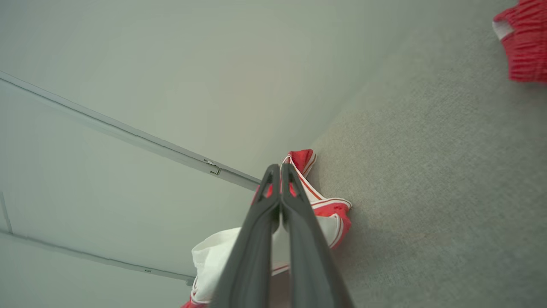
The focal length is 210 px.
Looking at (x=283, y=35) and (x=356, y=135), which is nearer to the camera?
(x=356, y=135)

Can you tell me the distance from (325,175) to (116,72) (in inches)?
23.69

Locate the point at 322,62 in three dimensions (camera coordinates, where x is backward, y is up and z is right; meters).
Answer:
(-0.563, 0.244, 0.133)

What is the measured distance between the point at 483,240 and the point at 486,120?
10.0cm

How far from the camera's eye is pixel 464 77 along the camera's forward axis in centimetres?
20.6

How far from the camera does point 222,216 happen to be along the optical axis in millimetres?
908

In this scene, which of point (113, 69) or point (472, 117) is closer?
point (472, 117)

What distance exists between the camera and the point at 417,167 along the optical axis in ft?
0.683

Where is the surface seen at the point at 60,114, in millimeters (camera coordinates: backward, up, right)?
(-587, 116, -613)

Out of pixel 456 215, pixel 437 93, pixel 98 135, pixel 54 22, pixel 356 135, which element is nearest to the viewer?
pixel 456 215

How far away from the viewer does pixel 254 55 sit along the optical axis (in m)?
0.546

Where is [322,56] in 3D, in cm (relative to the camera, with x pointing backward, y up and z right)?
(-55.3, 25.7, 13.1)

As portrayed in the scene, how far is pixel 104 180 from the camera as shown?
74.3 cm

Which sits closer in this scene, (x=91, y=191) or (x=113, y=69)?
(x=113, y=69)

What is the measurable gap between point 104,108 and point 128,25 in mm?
259

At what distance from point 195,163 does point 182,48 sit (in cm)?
37.1

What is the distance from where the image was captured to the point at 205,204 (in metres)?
0.861

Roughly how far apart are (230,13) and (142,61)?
0.857ft

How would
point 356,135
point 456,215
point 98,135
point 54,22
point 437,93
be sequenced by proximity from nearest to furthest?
1. point 456,215
2. point 437,93
3. point 356,135
4. point 54,22
5. point 98,135

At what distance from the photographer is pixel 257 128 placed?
67.8 cm

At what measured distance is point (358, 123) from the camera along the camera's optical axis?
31.7 centimetres

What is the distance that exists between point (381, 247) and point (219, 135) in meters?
0.576

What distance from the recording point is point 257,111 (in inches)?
25.24
